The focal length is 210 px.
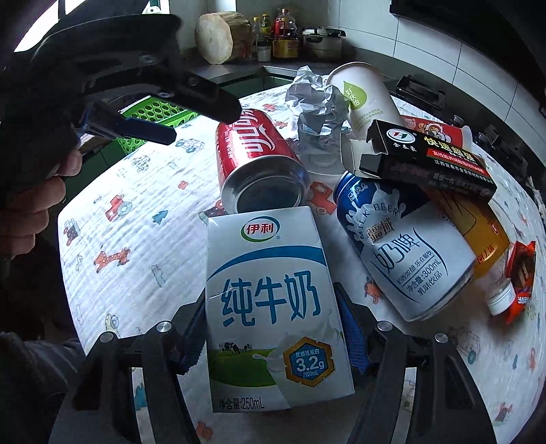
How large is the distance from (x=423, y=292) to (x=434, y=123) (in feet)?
0.683

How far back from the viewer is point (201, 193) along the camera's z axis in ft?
0.644

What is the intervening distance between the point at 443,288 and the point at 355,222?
0.223 ft

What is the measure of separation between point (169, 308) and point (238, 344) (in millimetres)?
80

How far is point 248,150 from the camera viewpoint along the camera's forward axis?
0.125 meters

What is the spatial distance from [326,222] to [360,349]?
0.391ft

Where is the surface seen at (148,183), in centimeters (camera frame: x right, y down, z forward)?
(-14.5, -5.8, 21.1)

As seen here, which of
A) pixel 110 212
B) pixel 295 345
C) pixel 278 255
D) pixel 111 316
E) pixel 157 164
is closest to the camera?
pixel 295 345

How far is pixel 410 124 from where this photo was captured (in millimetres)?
178

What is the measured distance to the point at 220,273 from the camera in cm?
9.8

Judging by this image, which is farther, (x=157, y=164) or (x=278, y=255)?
(x=157, y=164)

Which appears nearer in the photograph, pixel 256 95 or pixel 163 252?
pixel 163 252

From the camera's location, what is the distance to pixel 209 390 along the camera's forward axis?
0.328 ft

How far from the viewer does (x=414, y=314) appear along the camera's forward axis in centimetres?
9.3

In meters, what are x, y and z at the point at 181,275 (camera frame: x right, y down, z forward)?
(-0.069, 0.032, 0.147)

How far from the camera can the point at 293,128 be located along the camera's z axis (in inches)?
7.46

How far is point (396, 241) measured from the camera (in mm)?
108
